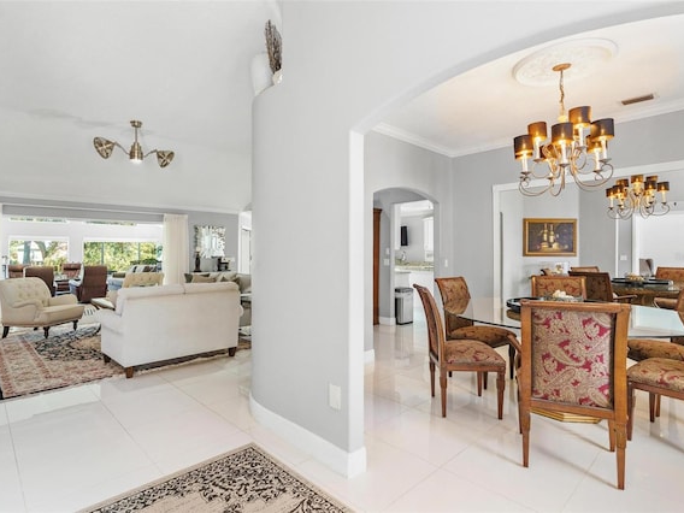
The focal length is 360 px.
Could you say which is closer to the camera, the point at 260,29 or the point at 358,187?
the point at 358,187

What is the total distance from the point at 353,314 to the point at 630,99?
375 centimetres

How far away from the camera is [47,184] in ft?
21.3

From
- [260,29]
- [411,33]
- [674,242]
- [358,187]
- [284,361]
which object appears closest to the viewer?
[411,33]

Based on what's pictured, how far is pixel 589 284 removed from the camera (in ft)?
14.0

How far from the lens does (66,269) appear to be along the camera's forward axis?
9777mm

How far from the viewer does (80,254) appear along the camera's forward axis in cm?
1068

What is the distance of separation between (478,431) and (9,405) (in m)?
3.69

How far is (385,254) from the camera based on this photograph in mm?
5975

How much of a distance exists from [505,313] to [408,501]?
175 centimetres

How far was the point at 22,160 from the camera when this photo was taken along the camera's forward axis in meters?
5.65

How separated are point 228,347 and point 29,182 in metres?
5.19

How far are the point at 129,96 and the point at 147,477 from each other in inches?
156

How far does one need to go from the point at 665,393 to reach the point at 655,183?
309 cm

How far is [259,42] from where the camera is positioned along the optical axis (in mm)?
3240

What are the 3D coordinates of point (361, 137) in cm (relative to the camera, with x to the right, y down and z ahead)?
(11, -67, 207)

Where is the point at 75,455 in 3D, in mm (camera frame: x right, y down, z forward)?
(-1626, 1213, 2172)

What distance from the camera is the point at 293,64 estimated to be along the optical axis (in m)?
2.38

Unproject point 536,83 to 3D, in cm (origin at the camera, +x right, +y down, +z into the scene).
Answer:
(171, -153, 327)

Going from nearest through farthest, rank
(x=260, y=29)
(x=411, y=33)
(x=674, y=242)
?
(x=411, y=33) → (x=260, y=29) → (x=674, y=242)

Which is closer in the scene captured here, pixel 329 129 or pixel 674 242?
pixel 329 129

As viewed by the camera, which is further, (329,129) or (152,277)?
(152,277)

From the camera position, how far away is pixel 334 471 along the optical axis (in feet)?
6.70
